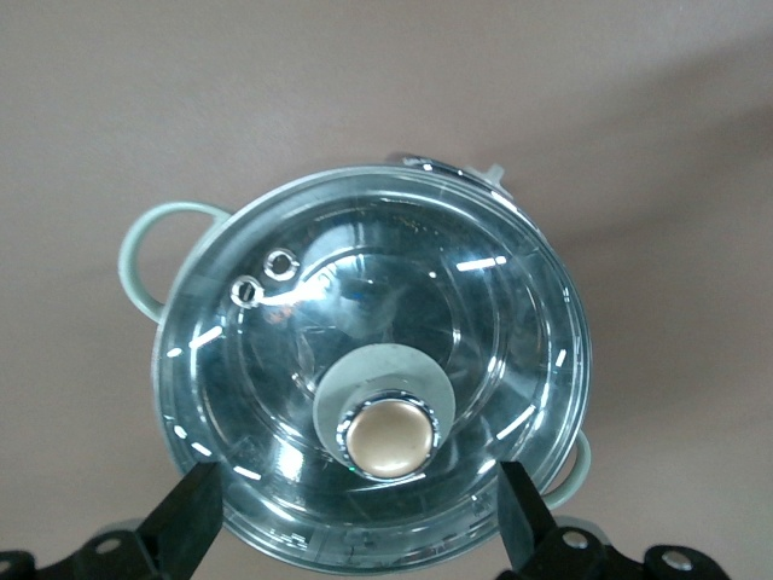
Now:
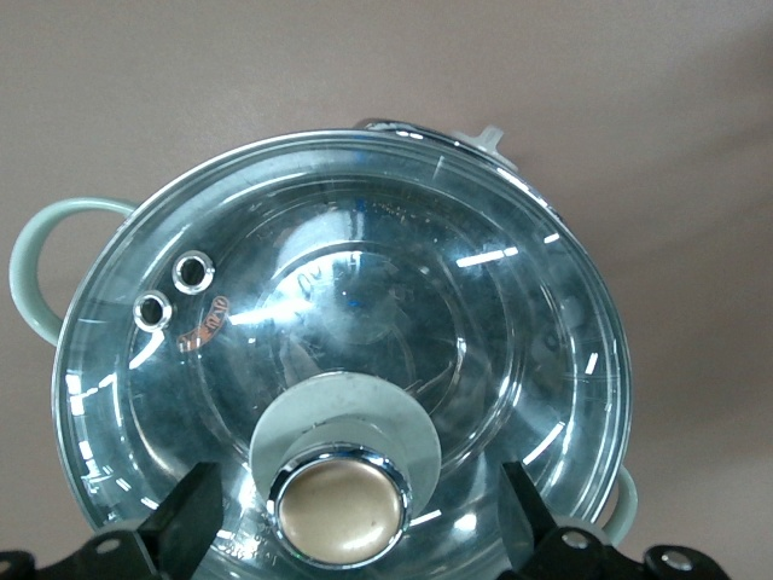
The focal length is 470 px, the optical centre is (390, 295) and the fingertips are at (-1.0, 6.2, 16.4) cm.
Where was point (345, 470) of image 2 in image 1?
[395, 409]
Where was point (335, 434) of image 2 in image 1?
[387, 384]
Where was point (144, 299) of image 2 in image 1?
[242, 282]
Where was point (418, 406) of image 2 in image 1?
[441, 370]
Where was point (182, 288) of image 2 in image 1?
[272, 275]
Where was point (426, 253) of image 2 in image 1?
[433, 258]
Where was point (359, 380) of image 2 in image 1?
[401, 349]
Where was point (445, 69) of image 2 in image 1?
[453, 105]
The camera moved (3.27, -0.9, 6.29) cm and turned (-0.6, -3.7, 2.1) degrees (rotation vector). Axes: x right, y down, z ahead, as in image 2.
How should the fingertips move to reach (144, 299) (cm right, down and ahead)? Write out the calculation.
Match in image 1: (242, 282)
Lens distortion: small
Without the rotation = (242, 282) rotated by (0.6, 3.7, -2.1) degrees = (274, 282)
Disparity in x = 274 - 144 = 130 px
Pixels from centre = 274 - 390 = -116 px
Depth = (focal length * move right - pixels from centre * move ahead) / disparity = (470 * 3.27 - (-116) * 6.29) / 130 = (1536.9 - (-729.64)) / 130 = 2266.54 / 130 = 17.4 cm
Right of the camera = (x - centre x) * depth / focal length = (144 - 390) * 17.4 / 470 = -9.1 cm
Down from the camera = (y - centre y) * depth / focal length = (299 - 295) * 17.4 / 470 = 0.1 cm
From the fingertips = (right, down, depth) - fingertips = (-9.1, 0.1, 17.4) - (-1.0, 6.2, 16.4) = (-8.1, -6.1, 1.0) cm
Between the fingers? no
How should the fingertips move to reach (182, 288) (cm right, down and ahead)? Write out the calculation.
Match in image 1: (272, 275)
Lens distortion: small
Without the rotation = (272, 275) rotated by (0.6, 3.7, -2.1) degrees = (303, 274)
Disparity in x = 303 - 182 = 121 px
Pixels from centre = 303 - 390 = -87 px
Depth = (focal length * move right - pixels from centre * move ahead) / disparity = (470 * 3.27 - (-87) * 6.29) / 121 = (1536.9 - (-547.23)) / 121 = 2084.13 / 121 = 17.2 cm
Right of the camera = (x - centre x) * depth / focal length = (182 - 390) * 17.2 / 470 = -7.6 cm
Down from the camera = (y - centre y) * depth / focal length = (288 - 295) * 17.2 / 470 = -0.3 cm
From the fingertips = (right, down, depth) - fingertips = (-7.6, -0.3, 17.2) - (-1.0, 6.2, 16.4) = (-6.6, -6.5, 0.8) cm
Between the fingers? no
